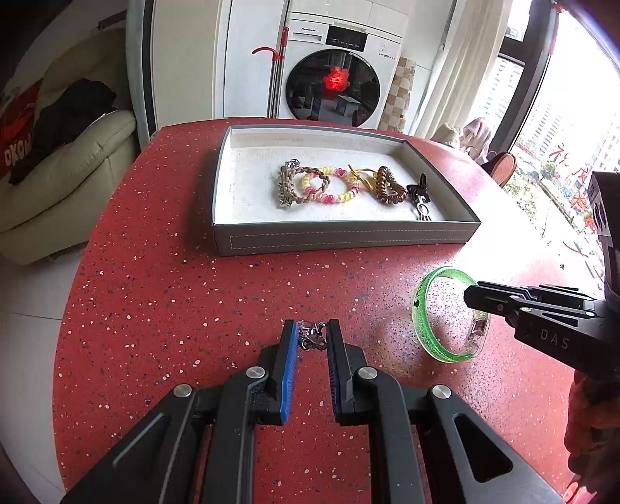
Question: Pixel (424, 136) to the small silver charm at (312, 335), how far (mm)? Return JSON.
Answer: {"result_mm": 1390}

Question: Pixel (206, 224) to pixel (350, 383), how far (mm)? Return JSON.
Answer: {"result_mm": 198}

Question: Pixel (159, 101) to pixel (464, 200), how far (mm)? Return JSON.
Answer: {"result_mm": 1050}

